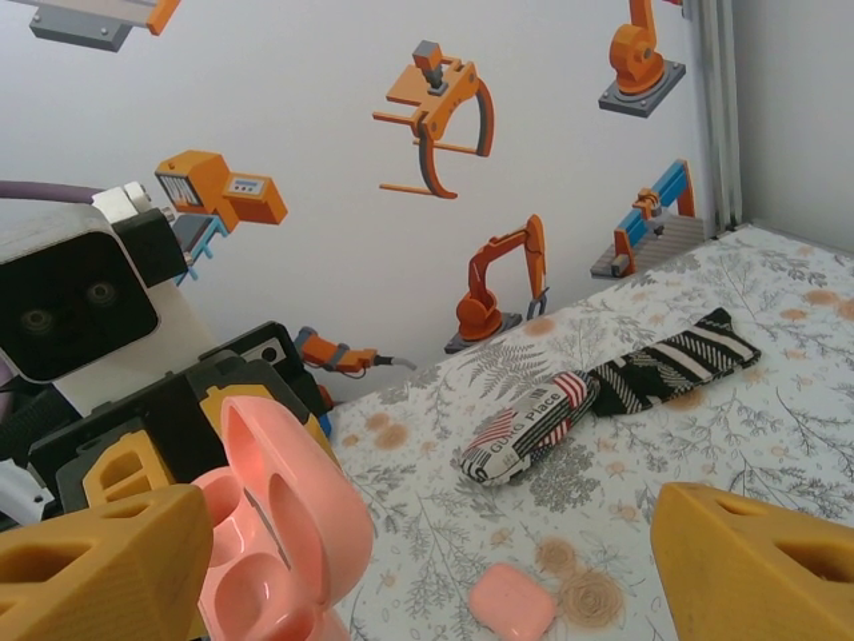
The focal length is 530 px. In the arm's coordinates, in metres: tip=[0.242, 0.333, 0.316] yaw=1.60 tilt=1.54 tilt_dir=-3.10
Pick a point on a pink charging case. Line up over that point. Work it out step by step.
Pink charging case: at (283, 504)
Spot straight below the gripper: below the image
Offset right in the image: about -0.033 m
Offset up in the image: about 0.012 m
Image right, in the arm's axes = (cos(yaw), sin(yaw)) = (cos(1.60), sin(1.60)) = (-0.029, 1.000)
Image up, in the arm's axes = (-sin(yaw), cos(yaw)) = (-1.000, -0.029)
Move = offset right * image right + offset up * image up = -0.033 * (-0.029, 1.000) + 0.012 * (-1.000, -0.029) = (-0.011, -0.033) m
New position = tip + move = (0.242, 0.333) + (-0.011, -0.033) = (0.231, 0.300) m
Distance to move = sqrt((-0.011)^2 + (-0.033)^2) = 0.035 m
Lined up already (within 0.02 m)? 0.035 >= 0.02, so no
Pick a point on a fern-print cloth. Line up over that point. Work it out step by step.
Fern-print cloth: at (766, 434)
Spot straight below the gripper: below the image
Offset right in the image: about 0.199 m
Offset up in the image: about 0.272 m
Image right, in the arm's axes = (cos(yaw), sin(yaw)) = (cos(1.60), sin(1.60)) = (-0.029, 1.000)
Image up, in the arm's axes = (-sin(yaw), cos(yaw)) = (-1.000, -0.029)
Move = offset right * image right + offset up * image up = 0.199 * (-0.029, 1.000) + 0.272 * (-1.000, -0.029) = (-0.278, 0.191) m
New position = tip + move = (0.242, 0.333) + (-0.278, 0.191) = (-0.036, 0.524) m
Distance to move = sqrt((-0.278)^2 + 0.191^2) = 0.337 m
Lined up already (within 0.02 m)? 0.337 >= 0.02, so no
